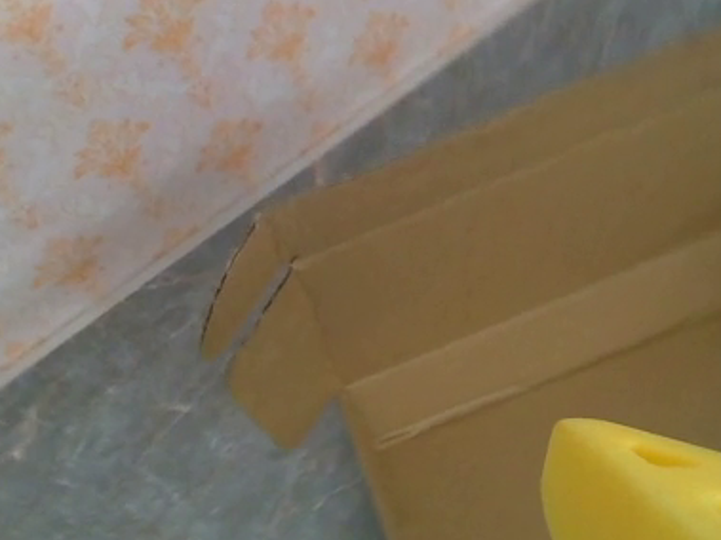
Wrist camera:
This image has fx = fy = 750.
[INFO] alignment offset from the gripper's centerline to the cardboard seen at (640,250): 187 mm right, 122 mm down
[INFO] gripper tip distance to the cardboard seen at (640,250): 336 mm
